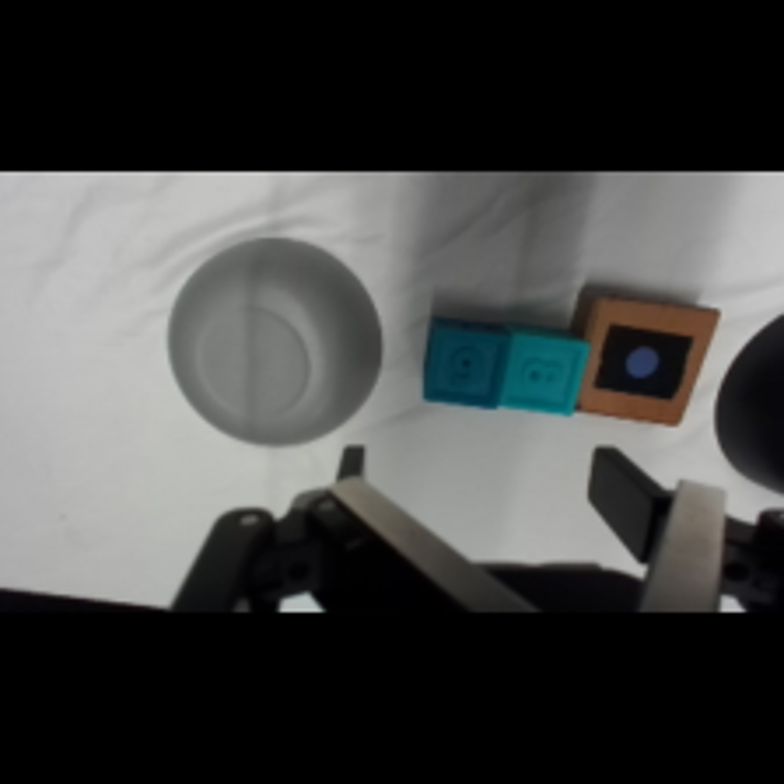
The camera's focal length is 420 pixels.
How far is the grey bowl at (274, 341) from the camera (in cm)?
31.6
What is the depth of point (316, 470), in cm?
40.4
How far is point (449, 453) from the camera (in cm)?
39.1
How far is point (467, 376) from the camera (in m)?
0.317
